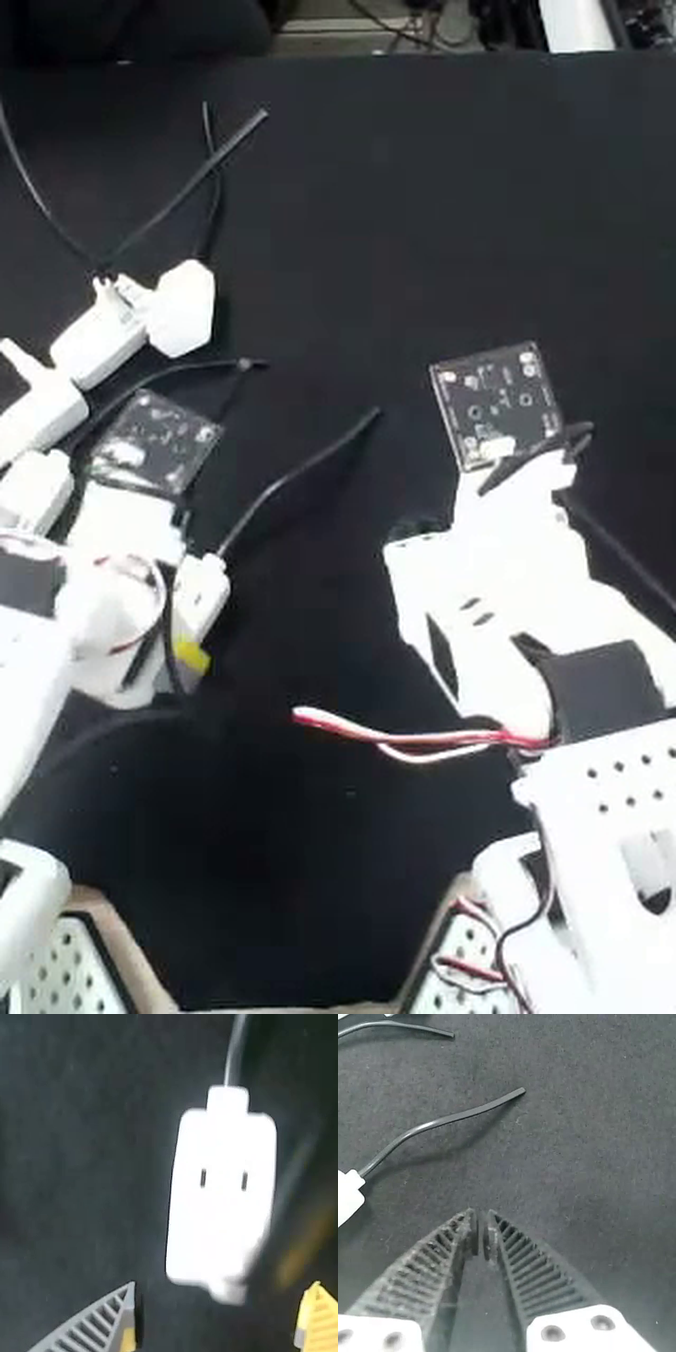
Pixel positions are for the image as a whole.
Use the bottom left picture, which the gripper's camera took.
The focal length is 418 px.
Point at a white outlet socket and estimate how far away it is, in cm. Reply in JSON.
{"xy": [222, 1193], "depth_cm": 12.0}
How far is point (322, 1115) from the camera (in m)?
0.133
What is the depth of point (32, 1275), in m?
0.148
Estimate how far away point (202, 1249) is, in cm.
12.3
